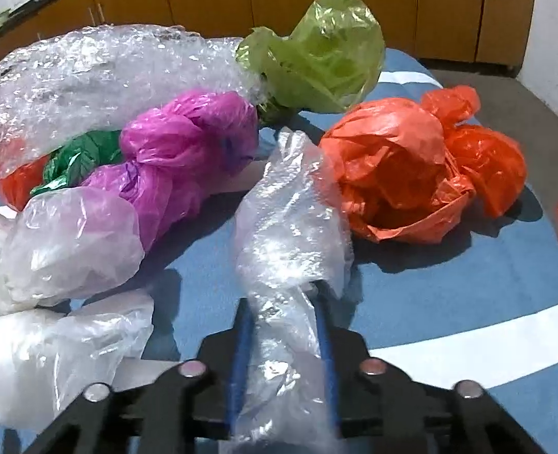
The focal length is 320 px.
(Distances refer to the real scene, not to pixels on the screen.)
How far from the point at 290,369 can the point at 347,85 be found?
0.434 ft

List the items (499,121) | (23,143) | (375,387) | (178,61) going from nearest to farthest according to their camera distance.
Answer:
(375,387), (23,143), (178,61), (499,121)

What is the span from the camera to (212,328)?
5.37 inches

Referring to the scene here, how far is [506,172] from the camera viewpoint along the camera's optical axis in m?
0.129

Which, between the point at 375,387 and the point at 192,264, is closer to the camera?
the point at 375,387

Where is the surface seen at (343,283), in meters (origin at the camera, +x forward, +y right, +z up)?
(0.118, 0.024, -0.021)

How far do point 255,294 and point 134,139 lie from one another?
10.2 centimetres

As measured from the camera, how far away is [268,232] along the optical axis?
0.389ft

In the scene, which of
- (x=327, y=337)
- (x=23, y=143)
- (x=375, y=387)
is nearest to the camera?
(x=375, y=387)

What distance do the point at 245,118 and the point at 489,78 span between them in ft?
6.235

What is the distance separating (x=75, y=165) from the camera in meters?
0.135

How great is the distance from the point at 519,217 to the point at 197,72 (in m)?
0.208

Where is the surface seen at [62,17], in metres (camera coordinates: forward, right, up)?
(1.093, -1.125, 1.081)

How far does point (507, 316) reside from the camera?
11.7cm

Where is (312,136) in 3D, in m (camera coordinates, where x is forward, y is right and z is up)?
(0.223, 0.024, 0.065)

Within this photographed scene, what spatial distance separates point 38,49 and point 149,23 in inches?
58.75

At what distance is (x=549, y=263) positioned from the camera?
0.128m

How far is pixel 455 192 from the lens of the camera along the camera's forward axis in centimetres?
12.6

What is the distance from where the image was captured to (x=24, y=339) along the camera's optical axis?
87 millimetres

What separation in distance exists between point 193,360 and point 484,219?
166mm

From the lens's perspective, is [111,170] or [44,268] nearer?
[44,268]

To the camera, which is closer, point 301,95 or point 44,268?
point 44,268

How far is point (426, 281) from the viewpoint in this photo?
0.138 meters
